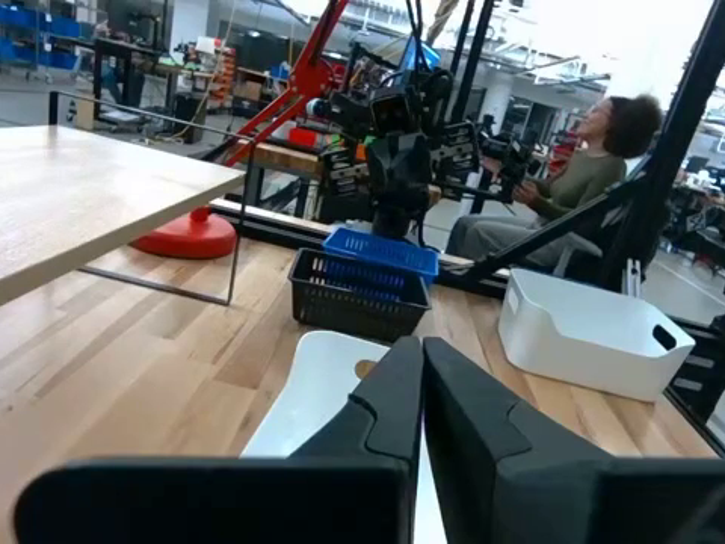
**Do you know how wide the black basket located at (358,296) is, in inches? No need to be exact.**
6 in.

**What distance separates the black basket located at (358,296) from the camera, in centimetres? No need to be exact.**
53 cm.

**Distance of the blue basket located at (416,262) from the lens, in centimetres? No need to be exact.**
69 cm.

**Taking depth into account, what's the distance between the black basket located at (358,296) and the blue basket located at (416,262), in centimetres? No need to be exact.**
18 cm.

